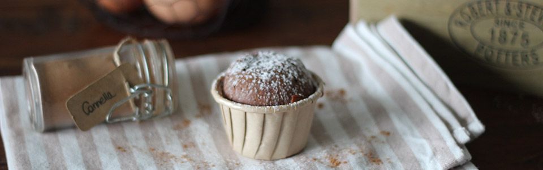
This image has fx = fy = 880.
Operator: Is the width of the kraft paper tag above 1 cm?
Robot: yes
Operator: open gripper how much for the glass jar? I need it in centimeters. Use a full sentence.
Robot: Measured across, the glass jar comes to 5 cm.
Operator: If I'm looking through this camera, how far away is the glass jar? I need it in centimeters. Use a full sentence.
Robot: Judging by eye, the glass jar is 60 cm from the camera.
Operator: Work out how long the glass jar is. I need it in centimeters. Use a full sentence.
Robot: Lengthwise, the glass jar comes in at around 10 cm.
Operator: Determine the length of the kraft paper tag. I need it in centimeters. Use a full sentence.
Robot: The longest visible dimension of the kraft paper tag is 5 cm.
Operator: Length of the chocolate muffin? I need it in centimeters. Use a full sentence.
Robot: Along its longest axis, the chocolate muffin measures 6 cm.
